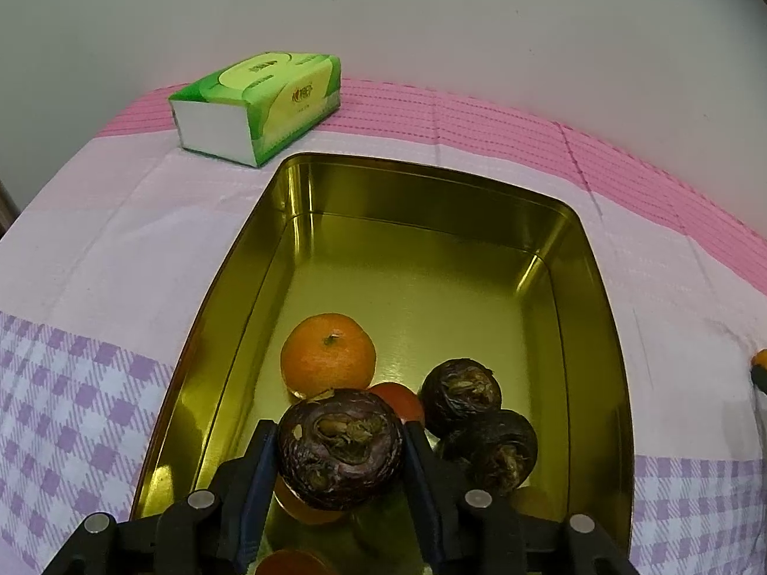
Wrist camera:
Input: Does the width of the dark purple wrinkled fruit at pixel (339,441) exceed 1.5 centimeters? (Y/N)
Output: Y
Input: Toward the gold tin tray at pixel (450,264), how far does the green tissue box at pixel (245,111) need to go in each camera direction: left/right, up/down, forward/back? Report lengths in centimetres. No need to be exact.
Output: 13 centimeters right / 12 centimeters down / 1 centimeter back
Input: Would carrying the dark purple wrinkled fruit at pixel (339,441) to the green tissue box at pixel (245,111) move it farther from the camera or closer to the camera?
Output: farther
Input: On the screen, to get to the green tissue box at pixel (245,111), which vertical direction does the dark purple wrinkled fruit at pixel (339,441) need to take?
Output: up
